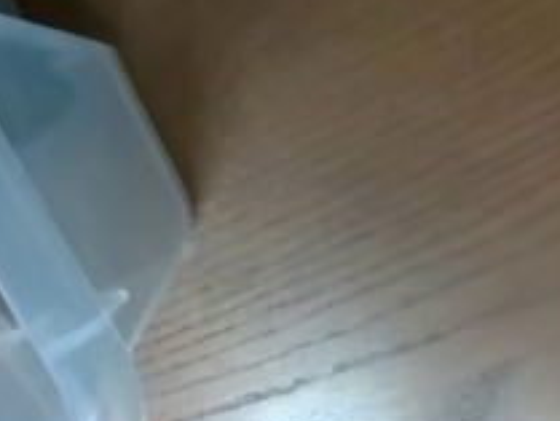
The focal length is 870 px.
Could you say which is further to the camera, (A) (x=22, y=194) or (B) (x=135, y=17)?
(B) (x=135, y=17)

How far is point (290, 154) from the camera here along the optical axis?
273 mm

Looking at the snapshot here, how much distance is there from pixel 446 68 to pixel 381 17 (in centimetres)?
2.4

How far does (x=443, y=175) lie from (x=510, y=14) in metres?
0.05

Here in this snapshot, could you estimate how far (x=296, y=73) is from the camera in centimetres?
26.8

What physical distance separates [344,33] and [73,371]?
0.15 meters

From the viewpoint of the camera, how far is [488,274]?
270mm

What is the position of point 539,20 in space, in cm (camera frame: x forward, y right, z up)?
(25.3, 7.8, 5.7)

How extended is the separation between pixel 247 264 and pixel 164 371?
0.05 m

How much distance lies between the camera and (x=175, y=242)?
0.28 meters

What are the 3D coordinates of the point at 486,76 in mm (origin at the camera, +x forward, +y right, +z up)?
(258, 63, 41)

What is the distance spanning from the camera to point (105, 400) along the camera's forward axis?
0.500 ft

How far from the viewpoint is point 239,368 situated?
11.40 inches

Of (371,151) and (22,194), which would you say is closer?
(22,194)

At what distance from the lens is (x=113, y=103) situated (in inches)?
10.69

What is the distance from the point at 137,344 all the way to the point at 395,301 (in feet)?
0.28

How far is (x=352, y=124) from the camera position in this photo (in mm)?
268

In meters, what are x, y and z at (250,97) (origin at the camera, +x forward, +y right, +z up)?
(0.271, -0.007, 0.034)

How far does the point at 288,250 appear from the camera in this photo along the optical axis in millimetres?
279

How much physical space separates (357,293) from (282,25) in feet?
0.28
